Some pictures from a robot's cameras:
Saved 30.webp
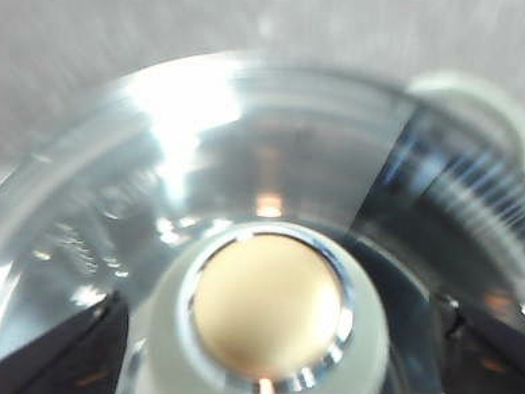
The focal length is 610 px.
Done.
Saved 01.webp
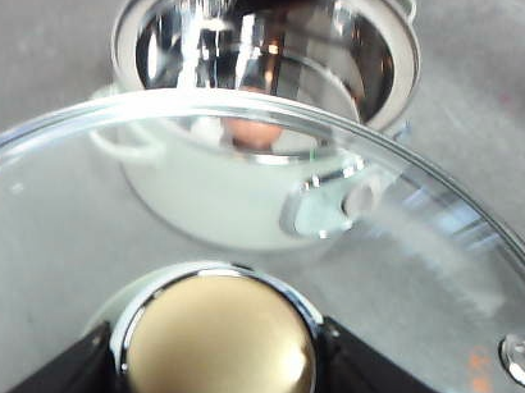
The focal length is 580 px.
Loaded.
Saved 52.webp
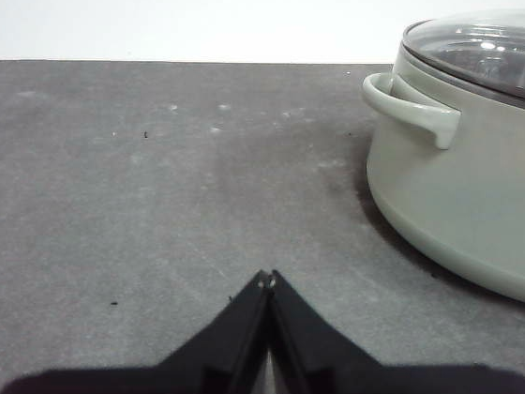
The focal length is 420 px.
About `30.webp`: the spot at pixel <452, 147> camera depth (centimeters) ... 25.7
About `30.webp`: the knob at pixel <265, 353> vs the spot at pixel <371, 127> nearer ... knob at pixel <265, 353>
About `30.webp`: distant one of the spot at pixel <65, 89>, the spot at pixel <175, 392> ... spot at pixel <65, 89>
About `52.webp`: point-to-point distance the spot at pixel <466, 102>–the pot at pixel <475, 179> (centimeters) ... 4.5
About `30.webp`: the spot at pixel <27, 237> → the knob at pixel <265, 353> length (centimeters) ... 12.6
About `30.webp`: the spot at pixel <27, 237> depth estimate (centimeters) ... 23.9
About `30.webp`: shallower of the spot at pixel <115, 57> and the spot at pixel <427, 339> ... spot at pixel <427, 339>
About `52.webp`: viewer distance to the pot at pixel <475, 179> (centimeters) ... 24.7
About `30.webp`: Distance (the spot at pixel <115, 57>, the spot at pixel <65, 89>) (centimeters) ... 4.2
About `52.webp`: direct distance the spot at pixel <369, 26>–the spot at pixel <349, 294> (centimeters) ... 58.3
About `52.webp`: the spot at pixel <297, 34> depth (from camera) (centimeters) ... 72.1
